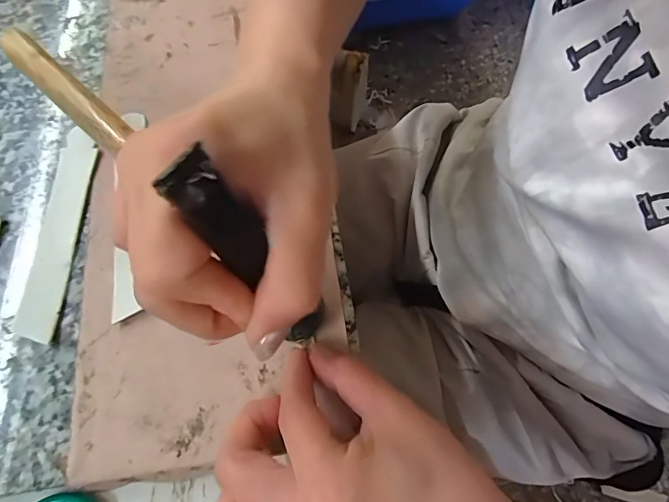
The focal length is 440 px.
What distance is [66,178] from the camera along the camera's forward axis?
11.05 inches

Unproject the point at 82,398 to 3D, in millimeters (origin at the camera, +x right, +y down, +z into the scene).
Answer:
(-132, 77, 225)

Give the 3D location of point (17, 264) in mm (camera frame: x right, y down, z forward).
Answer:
(-188, 8, 255)

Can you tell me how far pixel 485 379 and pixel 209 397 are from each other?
0.218 m

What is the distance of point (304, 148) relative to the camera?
0.158m

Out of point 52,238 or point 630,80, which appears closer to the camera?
point 630,80

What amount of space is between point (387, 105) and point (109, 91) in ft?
3.488

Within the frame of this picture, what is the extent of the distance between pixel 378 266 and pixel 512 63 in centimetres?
123.5

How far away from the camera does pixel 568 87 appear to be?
0.215 m

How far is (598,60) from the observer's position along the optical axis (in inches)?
8.09

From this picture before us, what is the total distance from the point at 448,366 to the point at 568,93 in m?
0.219

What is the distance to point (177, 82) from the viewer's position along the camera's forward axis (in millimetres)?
315

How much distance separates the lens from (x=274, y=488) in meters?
0.177

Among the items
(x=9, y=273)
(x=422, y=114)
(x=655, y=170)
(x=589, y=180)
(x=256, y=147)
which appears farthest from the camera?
(x=422, y=114)

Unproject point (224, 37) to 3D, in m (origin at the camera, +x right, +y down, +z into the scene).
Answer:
(-0.085, -0.166, 0.339)

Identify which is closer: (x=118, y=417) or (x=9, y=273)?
(x=118, y=417)

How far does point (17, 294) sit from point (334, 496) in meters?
0.212

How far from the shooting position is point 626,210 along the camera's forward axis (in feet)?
0.633

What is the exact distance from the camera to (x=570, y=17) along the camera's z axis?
208mm

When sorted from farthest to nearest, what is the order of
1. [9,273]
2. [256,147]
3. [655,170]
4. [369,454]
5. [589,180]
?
[9,273] → [589,180] → [655,170] → [369,454] → [256,147]

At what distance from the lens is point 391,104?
1283mm

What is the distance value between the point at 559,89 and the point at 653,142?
0.163ft
